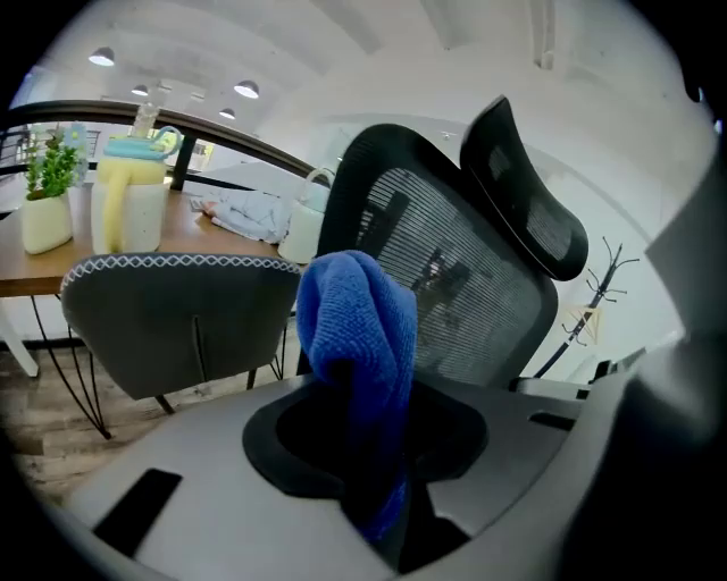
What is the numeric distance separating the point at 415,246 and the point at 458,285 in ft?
0.277

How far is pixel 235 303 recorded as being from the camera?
6.69 inches

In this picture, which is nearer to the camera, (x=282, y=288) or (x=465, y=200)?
(x=465, y=200)

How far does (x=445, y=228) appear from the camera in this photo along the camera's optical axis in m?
0.175

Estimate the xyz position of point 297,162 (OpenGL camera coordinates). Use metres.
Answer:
(-0.326, 0.633, -0.725)

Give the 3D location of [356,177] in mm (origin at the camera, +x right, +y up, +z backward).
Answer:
(-5, 95, -132)

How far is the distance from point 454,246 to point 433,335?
11.8 cm

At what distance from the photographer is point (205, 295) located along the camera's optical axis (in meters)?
0.138

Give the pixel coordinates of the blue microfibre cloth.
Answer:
(362, 328)

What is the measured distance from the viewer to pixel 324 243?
0.141 m

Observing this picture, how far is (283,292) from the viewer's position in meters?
0.219

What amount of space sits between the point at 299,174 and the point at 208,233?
0.682 meters

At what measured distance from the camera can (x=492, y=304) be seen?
0.228 m

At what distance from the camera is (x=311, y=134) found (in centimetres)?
253.1

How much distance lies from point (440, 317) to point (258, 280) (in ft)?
0.749

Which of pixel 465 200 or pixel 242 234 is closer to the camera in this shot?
pixel 465 200

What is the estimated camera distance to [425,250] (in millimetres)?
177
